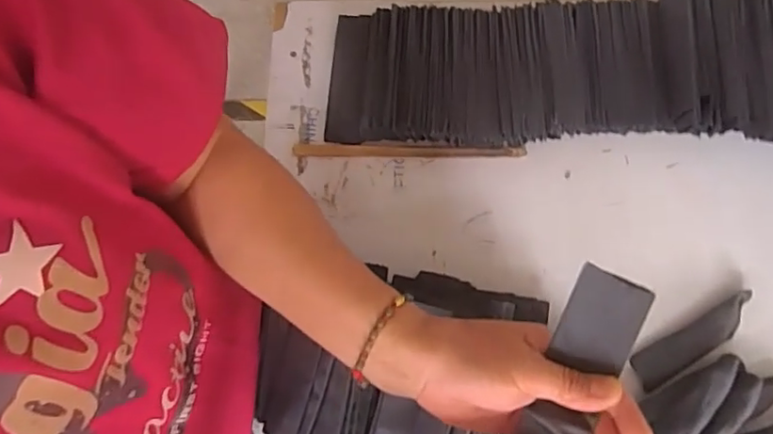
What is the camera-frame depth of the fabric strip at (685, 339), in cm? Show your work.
Edges: (631, 370), (751, 295)
True size across the line of sight ≈ 14.9 cm
Apparent size = √((751 - 631)² + (370 - 295)²) = 142 px
Focal length ≈ 570 px
Depth = focal length · true size / apparent size = 570 · 14.9 / 142 = 59.8 cm
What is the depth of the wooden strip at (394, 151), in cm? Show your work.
Edges: (292, 150), (526, 150)
True size across the line of sight ≈ 27.3 cm
Apparent size = 526 - 292 = 234 px
Depth = focal length · true size / apparent size = 570 · 27.3 / 234 = 66.5 cm
